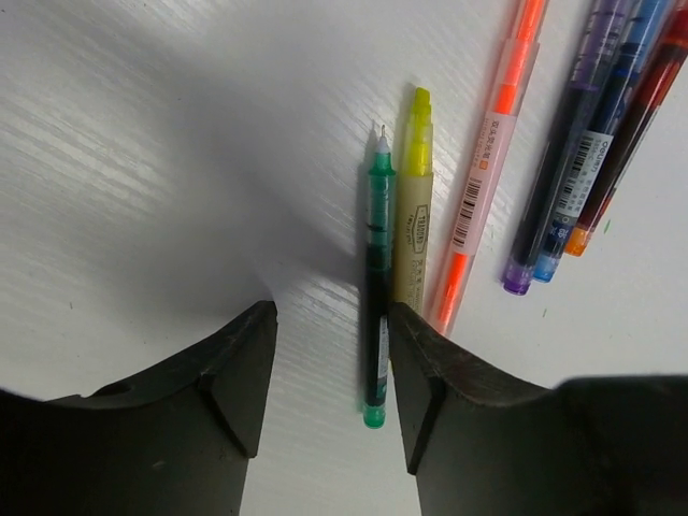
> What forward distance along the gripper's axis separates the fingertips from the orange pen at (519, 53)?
4.6 cm
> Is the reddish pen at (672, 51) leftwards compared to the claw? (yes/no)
no
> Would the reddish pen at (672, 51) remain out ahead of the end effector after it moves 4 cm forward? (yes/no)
yes
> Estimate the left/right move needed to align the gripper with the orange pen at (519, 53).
5.8 cm to the right
